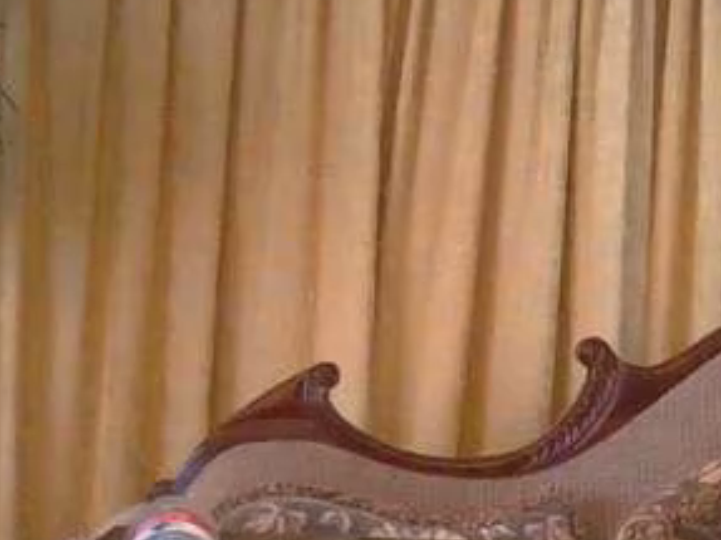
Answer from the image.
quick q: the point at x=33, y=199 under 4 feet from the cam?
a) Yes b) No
b
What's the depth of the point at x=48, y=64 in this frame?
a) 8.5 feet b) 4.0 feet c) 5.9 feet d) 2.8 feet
a
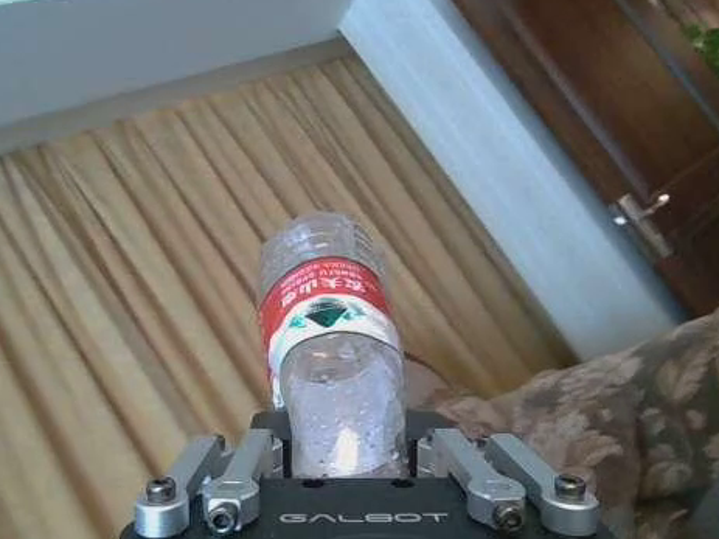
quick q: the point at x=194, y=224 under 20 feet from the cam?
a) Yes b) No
a
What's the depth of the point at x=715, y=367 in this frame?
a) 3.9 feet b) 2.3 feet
a
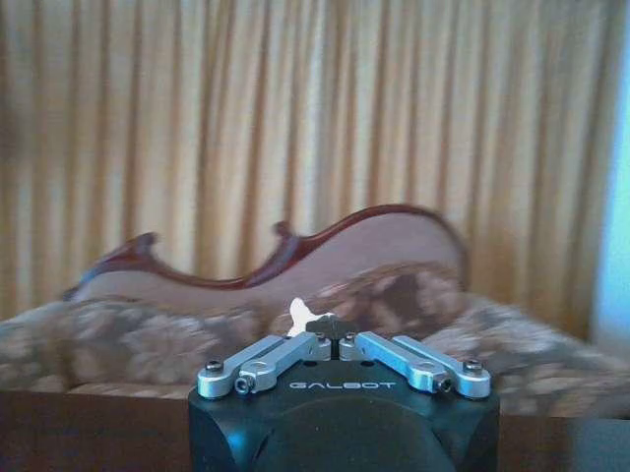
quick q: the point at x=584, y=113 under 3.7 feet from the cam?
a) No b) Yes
a
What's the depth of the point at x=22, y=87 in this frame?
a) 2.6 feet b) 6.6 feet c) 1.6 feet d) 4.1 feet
b
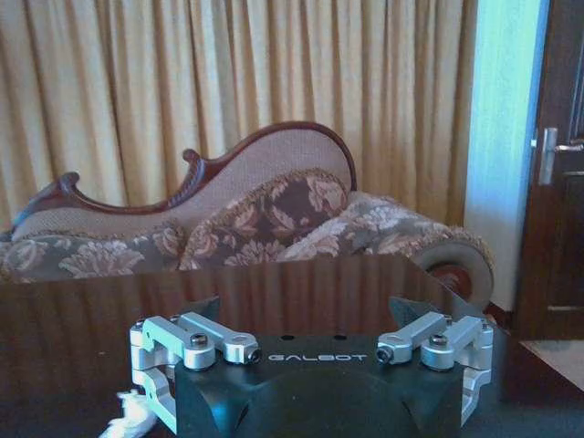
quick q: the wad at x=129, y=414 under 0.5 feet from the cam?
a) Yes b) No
b
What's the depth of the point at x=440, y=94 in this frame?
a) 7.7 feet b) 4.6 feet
a
